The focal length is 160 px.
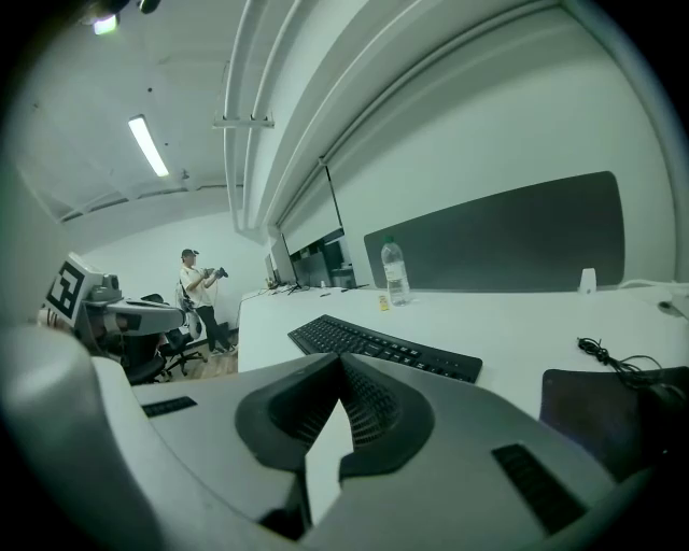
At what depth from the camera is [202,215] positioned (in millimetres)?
2889

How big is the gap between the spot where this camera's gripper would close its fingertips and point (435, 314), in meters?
0.36

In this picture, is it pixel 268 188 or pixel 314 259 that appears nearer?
pixel 314 259

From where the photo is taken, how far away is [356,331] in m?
0.35

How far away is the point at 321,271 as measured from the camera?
1.12 metres

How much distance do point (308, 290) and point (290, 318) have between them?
60.3 centimetres

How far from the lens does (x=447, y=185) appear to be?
0.59m

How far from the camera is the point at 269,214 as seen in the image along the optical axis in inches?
94.13

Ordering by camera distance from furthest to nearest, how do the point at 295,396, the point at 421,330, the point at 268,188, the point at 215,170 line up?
the point at 215,170
the point at 268,188
the point at 421,330
the point at 295,396

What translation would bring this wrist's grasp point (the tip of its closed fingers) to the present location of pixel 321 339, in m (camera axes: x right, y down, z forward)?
(-0.047, 0.108, 0.265)

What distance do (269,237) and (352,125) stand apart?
7.902 ft

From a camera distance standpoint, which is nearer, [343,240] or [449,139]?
[449,139]

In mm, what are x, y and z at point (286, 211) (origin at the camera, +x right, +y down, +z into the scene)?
(-830, -890, 2229)

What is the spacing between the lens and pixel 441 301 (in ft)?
1.39

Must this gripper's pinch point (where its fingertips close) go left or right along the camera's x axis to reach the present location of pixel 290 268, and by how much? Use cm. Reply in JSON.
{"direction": "left", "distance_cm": 41.3}

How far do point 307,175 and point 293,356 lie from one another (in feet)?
5.36

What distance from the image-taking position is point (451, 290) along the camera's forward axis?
450 mm

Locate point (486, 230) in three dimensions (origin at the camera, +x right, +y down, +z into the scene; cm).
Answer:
(35.8, -10.5, 32.7)

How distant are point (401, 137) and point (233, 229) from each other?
3805 mm

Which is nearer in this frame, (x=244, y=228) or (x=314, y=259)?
(x=314, y=259)

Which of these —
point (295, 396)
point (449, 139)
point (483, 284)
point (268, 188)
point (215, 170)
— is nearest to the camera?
point (295, 396)

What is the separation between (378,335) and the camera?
31.5cm

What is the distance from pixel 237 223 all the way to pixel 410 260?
3.34 meters

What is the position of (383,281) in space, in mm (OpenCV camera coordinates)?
(166, 38, 666)

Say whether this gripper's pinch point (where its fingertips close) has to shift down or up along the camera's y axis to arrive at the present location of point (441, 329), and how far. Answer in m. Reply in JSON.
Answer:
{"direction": "down", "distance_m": 0.066}

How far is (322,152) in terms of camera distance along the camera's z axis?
1.15 metres

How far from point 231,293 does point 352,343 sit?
11.915 feet
